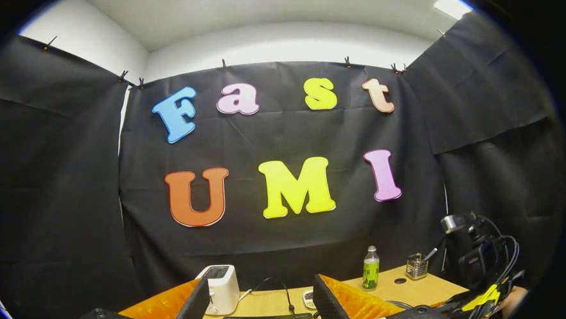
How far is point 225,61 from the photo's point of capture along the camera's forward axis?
47.30 inches

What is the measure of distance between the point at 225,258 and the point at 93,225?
62.8cm

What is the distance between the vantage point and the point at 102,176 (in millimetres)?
680

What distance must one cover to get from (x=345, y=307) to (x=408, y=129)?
121.0 cm

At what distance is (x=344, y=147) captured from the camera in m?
1.015

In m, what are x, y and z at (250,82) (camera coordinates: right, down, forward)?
(-0.173, -0.514, 1.104)

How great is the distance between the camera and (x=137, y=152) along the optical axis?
0.882m

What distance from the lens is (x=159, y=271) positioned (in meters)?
0.694

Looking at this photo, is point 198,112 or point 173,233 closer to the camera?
point 173,233

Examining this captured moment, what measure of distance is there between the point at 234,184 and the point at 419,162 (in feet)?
3.223

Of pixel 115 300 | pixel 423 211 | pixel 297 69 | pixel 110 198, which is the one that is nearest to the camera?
pixel 115 300

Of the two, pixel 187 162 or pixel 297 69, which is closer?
pixel 187 162

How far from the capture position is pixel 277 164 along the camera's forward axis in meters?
0.965

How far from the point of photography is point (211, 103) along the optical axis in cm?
103.4

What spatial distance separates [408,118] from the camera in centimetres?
105.0

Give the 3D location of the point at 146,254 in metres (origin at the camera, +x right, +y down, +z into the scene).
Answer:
(-0.643, 0.484, 0.708)

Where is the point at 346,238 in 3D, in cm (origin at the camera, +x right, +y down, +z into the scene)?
(30.3, 40.3, 85.1)

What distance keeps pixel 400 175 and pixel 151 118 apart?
1.381m

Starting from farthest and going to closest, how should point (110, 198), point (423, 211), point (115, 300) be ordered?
point (423, 211) → point (110, 198) → point (115, 300)

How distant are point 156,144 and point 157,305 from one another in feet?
3.428

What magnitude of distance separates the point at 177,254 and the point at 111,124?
0.853m

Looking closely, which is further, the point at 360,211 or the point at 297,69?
the point at 297,69

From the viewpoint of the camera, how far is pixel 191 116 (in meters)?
0.999
